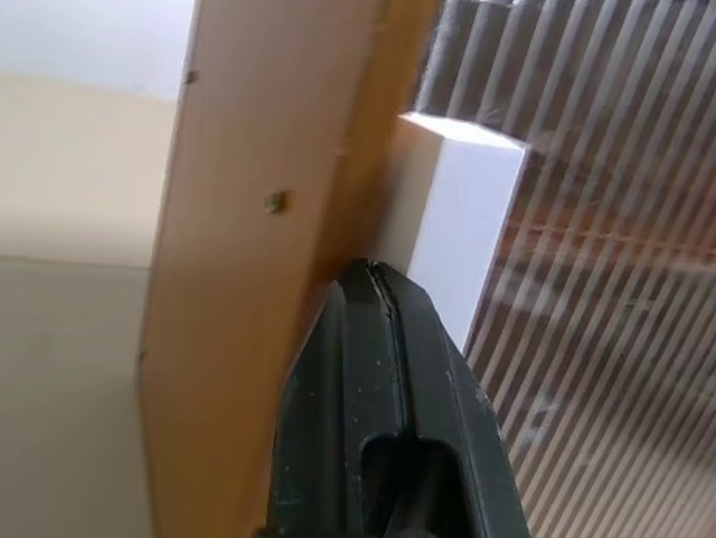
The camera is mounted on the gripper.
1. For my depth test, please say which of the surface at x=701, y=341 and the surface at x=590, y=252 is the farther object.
The surface at x=701, y=341
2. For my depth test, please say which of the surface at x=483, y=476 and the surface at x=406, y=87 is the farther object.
The surface at x=406, y=87
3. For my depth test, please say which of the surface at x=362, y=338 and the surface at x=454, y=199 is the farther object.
The surface at x=454, y=199
